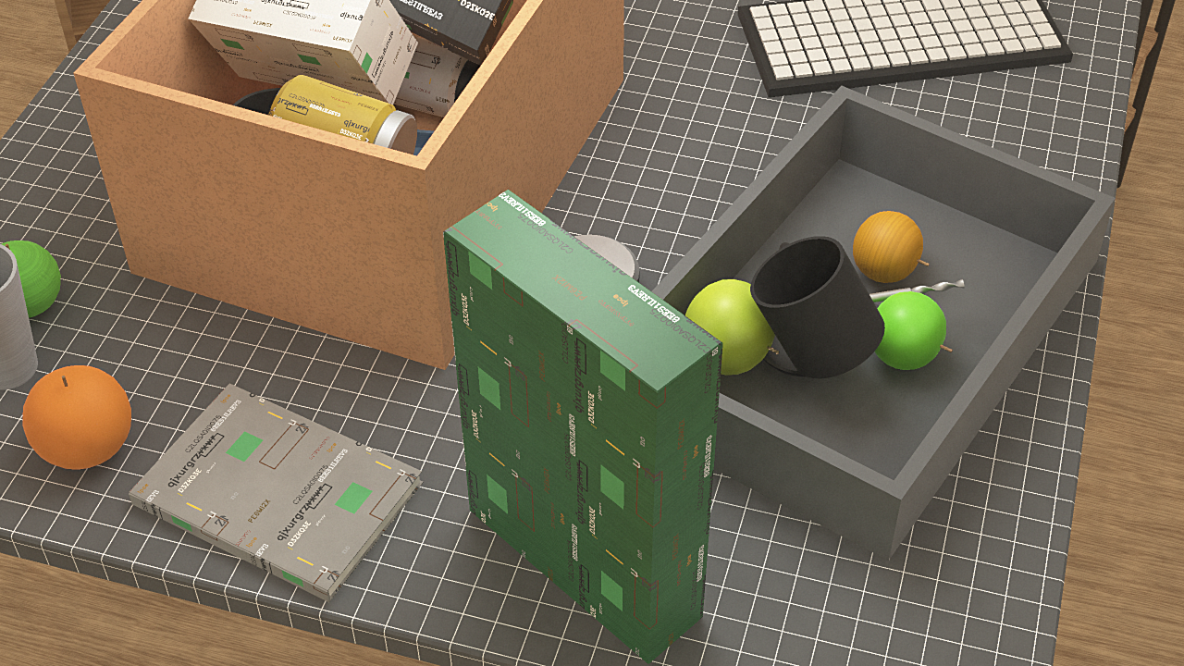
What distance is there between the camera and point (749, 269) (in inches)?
58.98

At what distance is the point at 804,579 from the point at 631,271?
313mm

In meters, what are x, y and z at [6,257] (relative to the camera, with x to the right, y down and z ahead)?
(-0.461, -0.059, 1.370)

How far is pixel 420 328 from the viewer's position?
4.593ft

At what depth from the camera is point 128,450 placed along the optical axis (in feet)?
4.499

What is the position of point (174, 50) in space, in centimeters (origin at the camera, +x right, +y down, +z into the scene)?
(-34.7, -23.5, 144.8)

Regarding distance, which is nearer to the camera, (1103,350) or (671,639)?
(671,639)

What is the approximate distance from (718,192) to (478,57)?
24.5 cm

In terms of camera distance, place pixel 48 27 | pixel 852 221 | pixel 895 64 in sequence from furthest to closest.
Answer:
1. pixel 48 27
2. pixel 895 64
3. pixel 852 221

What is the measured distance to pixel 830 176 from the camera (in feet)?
5.176

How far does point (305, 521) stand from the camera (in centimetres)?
130.6

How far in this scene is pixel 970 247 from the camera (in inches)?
59.64

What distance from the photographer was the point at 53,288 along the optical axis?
144.7 centimetres

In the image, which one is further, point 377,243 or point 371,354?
point 371,354

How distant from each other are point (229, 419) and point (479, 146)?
29.2 cm

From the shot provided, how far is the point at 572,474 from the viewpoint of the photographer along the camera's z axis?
116.1 centimetres

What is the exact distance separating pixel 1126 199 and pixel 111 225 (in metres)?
1.788
